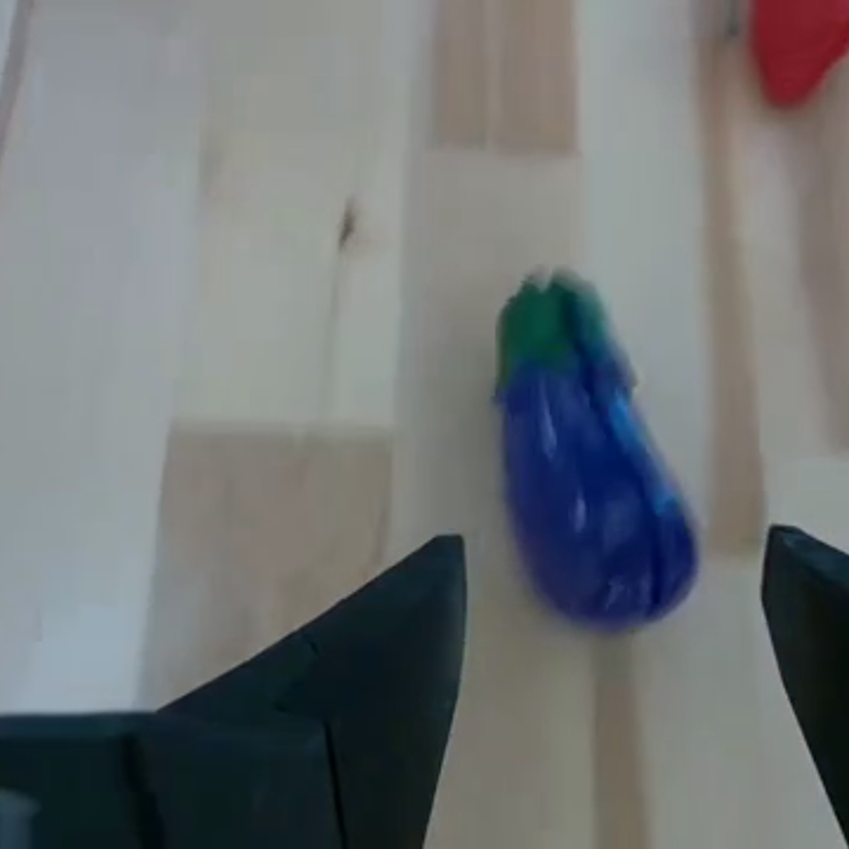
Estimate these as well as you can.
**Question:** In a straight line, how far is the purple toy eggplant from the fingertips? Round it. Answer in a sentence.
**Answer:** Measured at the fingertips, my distance to the purple toy eggplant is 0.03 metres.

